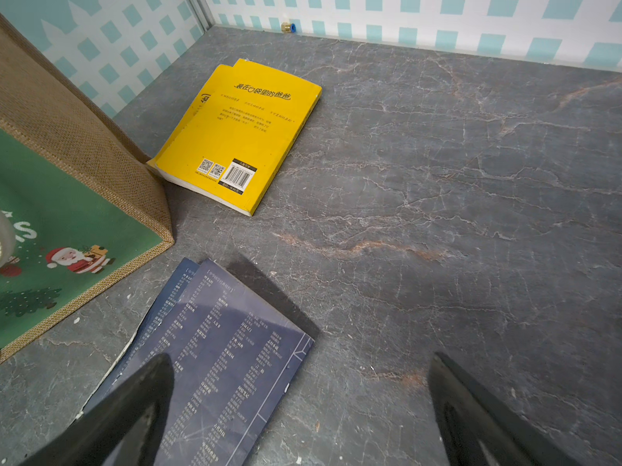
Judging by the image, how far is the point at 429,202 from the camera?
0.893 ft

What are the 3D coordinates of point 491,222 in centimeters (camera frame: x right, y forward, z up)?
(16.8, 24.9, 1.0)

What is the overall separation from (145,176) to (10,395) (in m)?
0.270

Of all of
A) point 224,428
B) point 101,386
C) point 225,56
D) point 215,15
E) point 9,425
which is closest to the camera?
point 224,428

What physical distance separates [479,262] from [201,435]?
0.874ft

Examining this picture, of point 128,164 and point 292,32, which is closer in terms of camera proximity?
point 128,164

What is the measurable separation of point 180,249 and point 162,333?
10.9cm

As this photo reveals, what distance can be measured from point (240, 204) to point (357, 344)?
189 millimetres

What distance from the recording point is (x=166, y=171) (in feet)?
1.045

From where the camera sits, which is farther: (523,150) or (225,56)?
(225,56)

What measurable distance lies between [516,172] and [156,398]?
330mm

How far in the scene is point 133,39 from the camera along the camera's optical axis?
1.846ft

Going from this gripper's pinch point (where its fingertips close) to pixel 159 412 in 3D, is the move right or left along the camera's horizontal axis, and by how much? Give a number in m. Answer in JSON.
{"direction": "left", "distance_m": 0.049}

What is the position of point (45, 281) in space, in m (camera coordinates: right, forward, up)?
(-0.298, 0.281, -0.051)

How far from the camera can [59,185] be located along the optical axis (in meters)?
0.229

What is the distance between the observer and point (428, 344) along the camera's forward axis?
21.7cm

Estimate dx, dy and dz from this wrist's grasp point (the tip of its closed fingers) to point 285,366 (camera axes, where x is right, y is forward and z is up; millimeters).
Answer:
(-18, 120, -54)

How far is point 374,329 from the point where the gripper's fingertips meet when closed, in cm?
14.9

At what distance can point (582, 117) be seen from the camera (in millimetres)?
276

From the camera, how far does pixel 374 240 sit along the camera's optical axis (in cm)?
26.8

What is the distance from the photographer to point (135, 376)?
82 mm

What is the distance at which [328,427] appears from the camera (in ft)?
0.677

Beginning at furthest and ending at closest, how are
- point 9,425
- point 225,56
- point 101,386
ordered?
1. point 225,56
2. point 9,425
3. point 101,386

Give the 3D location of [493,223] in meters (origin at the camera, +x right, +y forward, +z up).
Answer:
(0.169, 0.249, 0.009)

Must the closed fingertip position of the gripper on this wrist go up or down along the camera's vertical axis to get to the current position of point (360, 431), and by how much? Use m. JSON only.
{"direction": "down", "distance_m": 0.091}

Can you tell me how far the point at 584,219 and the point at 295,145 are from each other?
302 millimetres
